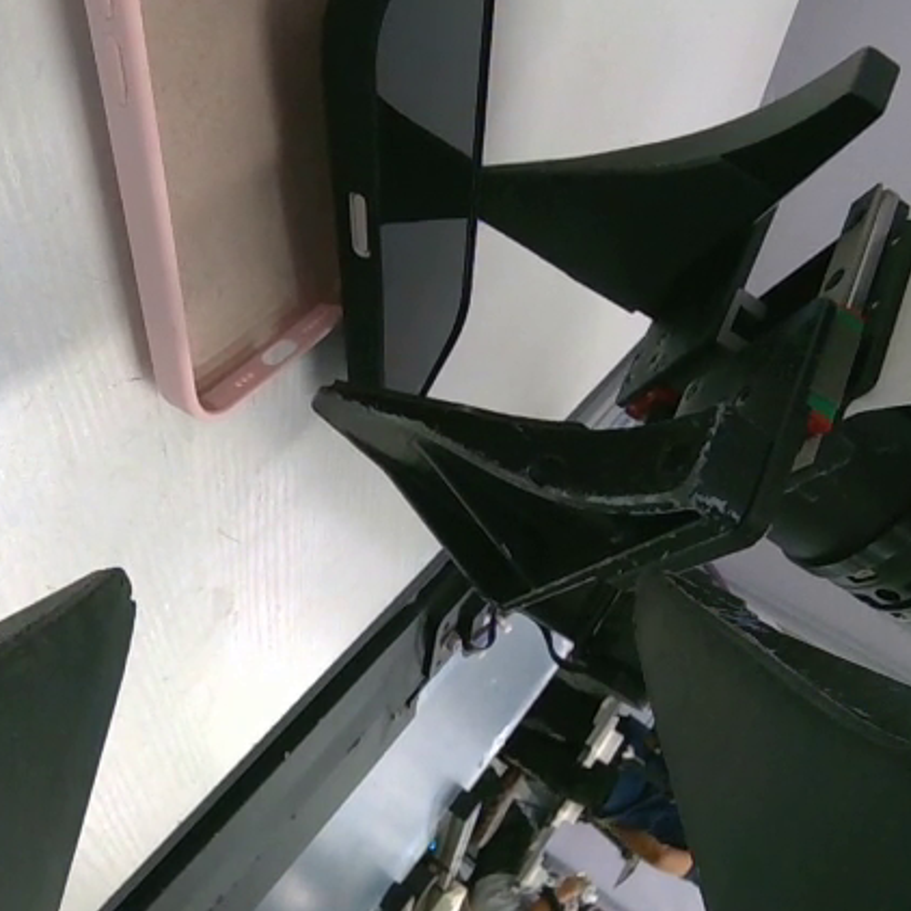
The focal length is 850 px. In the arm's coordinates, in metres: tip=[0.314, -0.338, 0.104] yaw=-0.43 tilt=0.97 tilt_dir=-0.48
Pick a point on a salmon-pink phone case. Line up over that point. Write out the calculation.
Salmon-pink phone case: at (208, 42)
Spot straight below the gripper: (76, 403)
Error right in the picture: about 0.049 m
Error up in the picture: about 0.056 m
Picture right, in the arm's axes = (cos(yaw), sin(yaw)) = (cos(-0.43), sin(-0.43)) = (0.909, -0.417)
Picture up, in the arm's axes = (-sin(yaw), cos(yaw)) = (0.417, 0.909)
Move = error right * picture right + error up * picture up = 0.049 * (0.909, -0.417) + 0.056 * (0.417, 0.909) = (0.068, 0.030) m
Target = tip + move = (0.314, -0.338) + (0.068, 0.030) = (0.382, -0.308) m
Length of the move = sqrt(0.068^2 + 0.030^2) = 0.074 m
Lined up already (within 0.02 m)? 0.074 >= 0.02, so no
